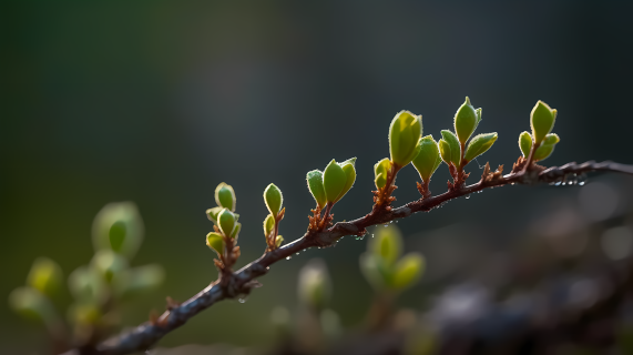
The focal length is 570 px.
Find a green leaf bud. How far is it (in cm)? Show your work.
Pixel: (405, 137)
Endpoints: (399, 165), (408, 111)
Size in the image = sqrt((408 - 399)**2 + (165 - 111)**2) = 55 px
Actual size ~ 1.0 cm
Distance from the camera = focal length * actual size / size in the image = 570 * 1.0 / 55 = 10.4 cm
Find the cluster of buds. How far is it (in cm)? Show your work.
Pixel: (224, 226)
Endpoints: (223, 183), (225, 267)
Size in the image = sqrt((225 - 223)**2 + (267 - 183)**2) = 84 px
Actual size ~ 1.7 cm
Distance from the camera = focal length * actual size / size in the image = 570 * 1.7 / 84 = 11.5 cm
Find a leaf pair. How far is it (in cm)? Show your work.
Pixel: (462, 137)
Endpoints: (455, 166), (476, 109)
Size in the image = sqrt((476 - 455)**2 + (166 - 109)**2) = 61 px
Actual size ~ 1.2 cm
Distance from the camera = focal length * actual size / size in the image = 570 * 1.2 / 61 = 11.2 cm
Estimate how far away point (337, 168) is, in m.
0.109
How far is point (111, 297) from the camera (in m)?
0.150
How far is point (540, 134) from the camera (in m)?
0.112
